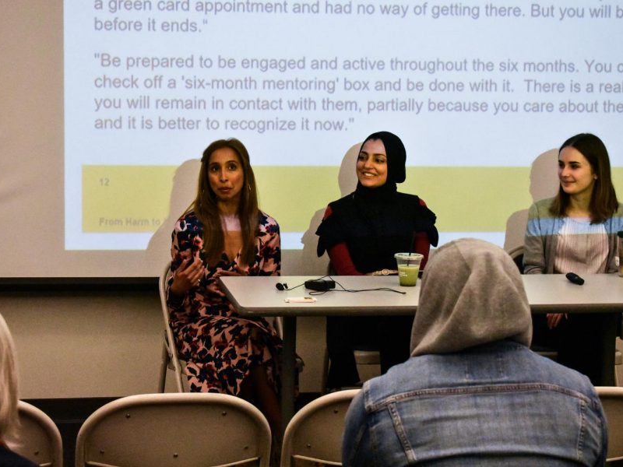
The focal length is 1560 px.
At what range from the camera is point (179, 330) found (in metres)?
6.27

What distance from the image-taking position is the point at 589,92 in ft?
24.8

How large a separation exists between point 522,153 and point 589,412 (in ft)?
16.1

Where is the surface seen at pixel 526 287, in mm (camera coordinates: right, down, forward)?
(789, 198, 5706)

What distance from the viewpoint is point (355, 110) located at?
7365 millimetres

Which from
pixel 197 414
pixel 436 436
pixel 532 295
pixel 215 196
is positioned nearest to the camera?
pixel 436 436

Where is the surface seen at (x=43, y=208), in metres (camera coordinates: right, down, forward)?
(-1.23, -0.12, 7.17)

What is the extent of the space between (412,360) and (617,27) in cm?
510

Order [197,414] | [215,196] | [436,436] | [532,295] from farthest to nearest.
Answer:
[215,196] → [532,295] → [197,414] → [436,436]

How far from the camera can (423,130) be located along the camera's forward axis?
747 cm

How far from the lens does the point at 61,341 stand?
7518 mm

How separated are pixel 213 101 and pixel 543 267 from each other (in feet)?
5.54

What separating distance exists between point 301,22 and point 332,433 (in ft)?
13.2

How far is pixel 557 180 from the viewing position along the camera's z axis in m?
7.72

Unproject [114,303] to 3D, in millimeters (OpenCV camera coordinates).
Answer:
(-954, 342, 7554)

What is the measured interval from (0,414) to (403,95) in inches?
201

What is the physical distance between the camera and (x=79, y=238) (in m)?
7.21

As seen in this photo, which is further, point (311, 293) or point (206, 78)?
point (206, 78)

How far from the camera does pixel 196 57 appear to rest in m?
7.16

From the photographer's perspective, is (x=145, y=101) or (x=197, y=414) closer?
(x=197, y=414)

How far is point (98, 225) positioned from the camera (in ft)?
23.7

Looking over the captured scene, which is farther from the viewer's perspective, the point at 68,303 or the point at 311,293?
the point at 68,303

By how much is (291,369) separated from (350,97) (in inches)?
90.4
